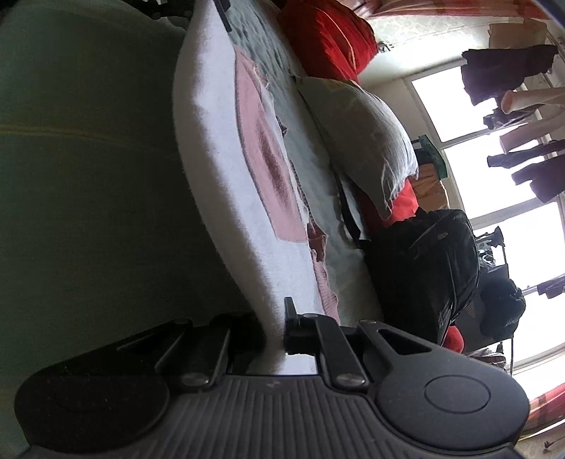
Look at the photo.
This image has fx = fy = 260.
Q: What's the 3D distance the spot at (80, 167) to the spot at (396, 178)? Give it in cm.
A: Somewhere around 72 cm.
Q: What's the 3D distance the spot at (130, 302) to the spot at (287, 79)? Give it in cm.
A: Somewhere around 63 cm.
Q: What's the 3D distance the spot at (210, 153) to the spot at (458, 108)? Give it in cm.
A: Somewhere around 279 cm.
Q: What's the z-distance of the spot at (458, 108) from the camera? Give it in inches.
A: Estimated at 71 in.
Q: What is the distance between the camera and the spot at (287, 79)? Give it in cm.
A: 57 cm from the camera.
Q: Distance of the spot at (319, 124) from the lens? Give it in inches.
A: 25 in or so.
